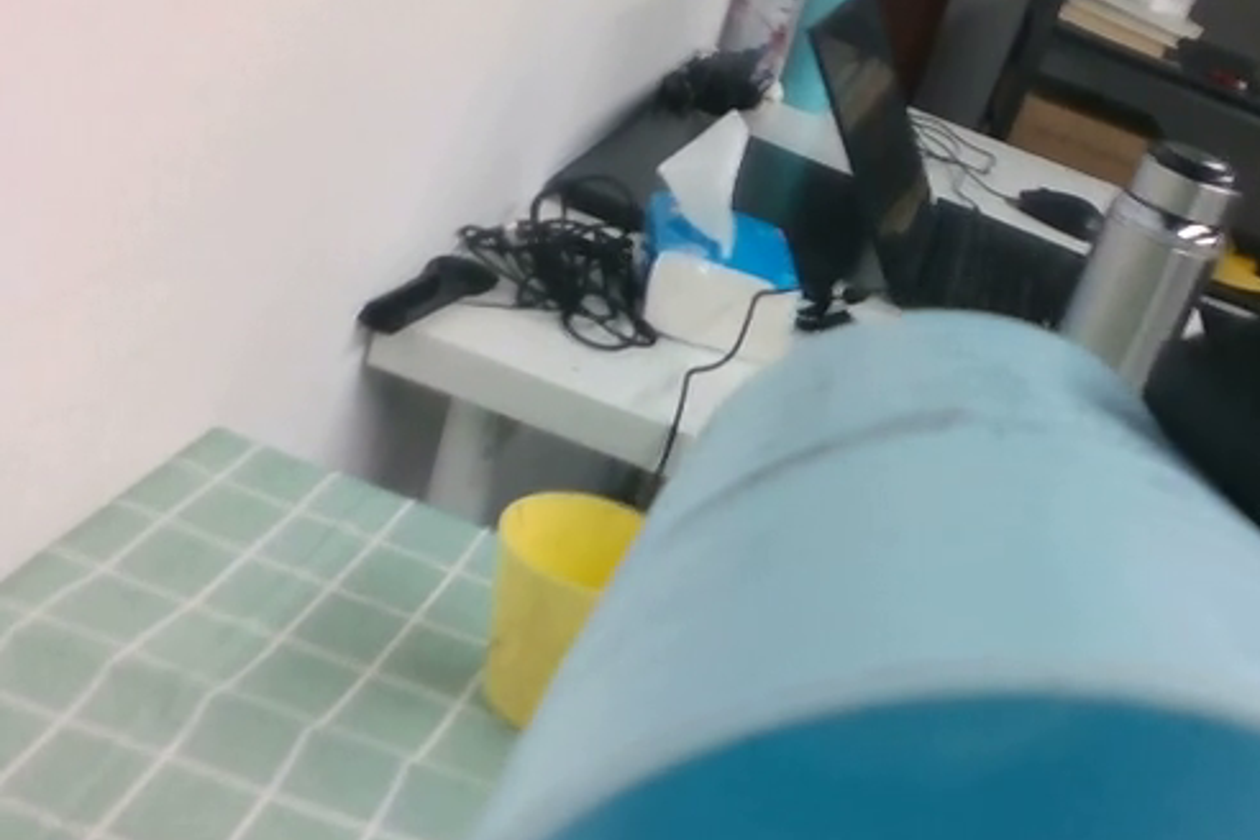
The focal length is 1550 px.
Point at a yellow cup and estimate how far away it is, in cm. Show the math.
Position in the image: (567, 541)
Opposite edges: (486, 667), (586, 494)
Size in the image = √((586 − 486)² + (667 − 494)²) = 200 px
Real size ≈ 8.6 cm
Depth = focal length × real size / size in the image = 1550 × 8.6 / 200 = 66.7 cm
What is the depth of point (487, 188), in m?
1.10
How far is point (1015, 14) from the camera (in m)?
3.01
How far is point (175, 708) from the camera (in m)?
0.60
